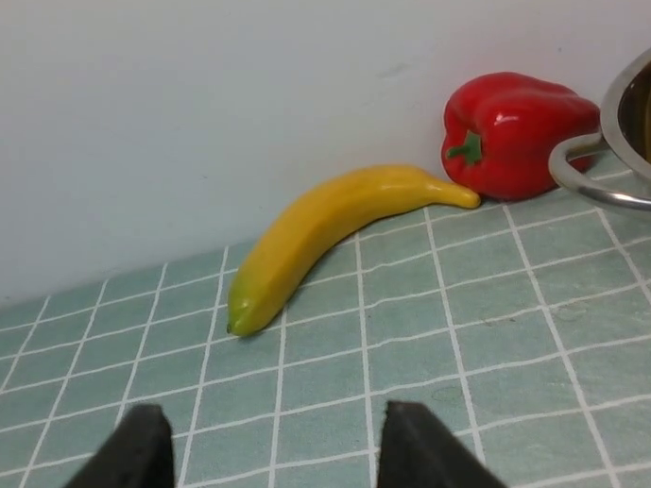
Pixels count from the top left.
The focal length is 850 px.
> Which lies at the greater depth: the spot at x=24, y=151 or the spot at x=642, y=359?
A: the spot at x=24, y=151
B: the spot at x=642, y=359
A
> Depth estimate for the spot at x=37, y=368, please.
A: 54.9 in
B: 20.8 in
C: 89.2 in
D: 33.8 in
B
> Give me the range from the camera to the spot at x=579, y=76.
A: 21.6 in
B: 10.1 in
A
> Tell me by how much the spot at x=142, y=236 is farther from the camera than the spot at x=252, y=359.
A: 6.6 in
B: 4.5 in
B
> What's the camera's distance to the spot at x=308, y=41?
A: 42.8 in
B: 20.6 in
B
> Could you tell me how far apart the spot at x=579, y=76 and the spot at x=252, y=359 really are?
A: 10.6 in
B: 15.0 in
A
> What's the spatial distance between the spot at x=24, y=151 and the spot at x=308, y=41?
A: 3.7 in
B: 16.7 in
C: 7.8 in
C
